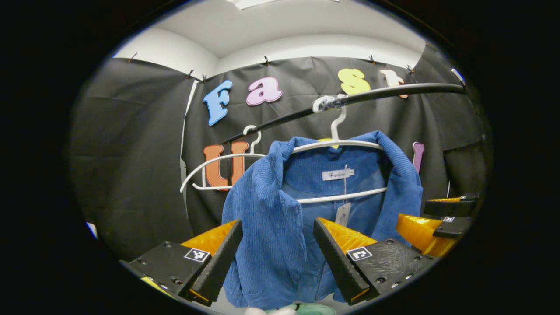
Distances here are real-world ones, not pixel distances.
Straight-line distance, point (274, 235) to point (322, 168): 12.6 centimeters.
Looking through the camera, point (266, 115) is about 67.8 centimeters away.
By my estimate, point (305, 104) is 63.3 centimeters from the camera.
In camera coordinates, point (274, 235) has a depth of 16.2 centimeters.
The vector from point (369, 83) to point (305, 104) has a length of 40.6 centimeters.
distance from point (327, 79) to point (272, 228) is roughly 81.9 centimeters
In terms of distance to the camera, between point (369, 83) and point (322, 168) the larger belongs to point (369, 83).
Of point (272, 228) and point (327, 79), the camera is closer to point (272, 228).
